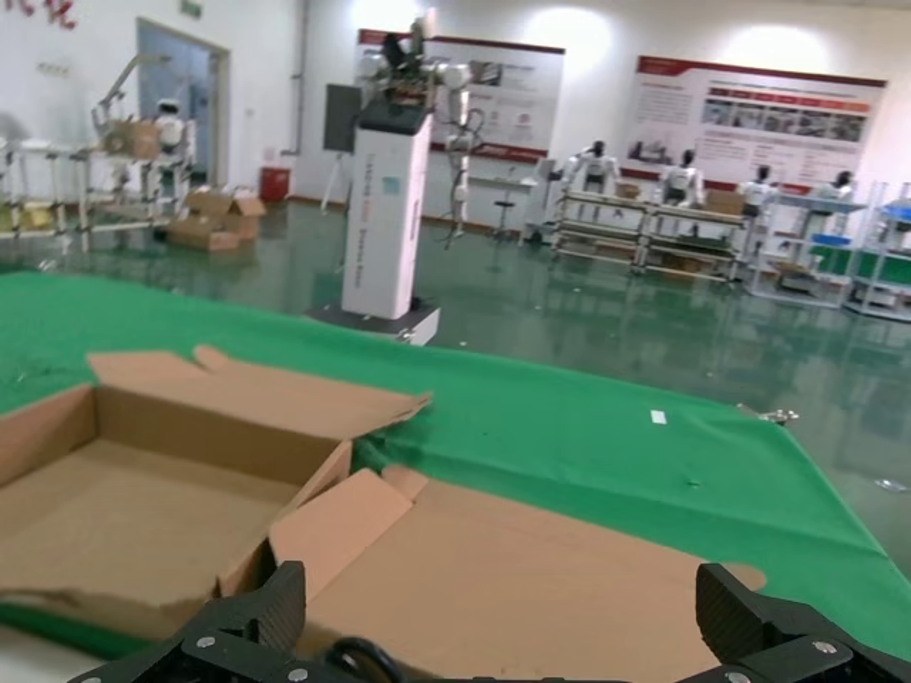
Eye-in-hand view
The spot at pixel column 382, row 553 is 1.9 cm above the table.
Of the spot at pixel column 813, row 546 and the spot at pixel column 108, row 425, the spot at pixel column 813, row 546 is lower.
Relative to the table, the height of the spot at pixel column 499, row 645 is 2.0 cm.
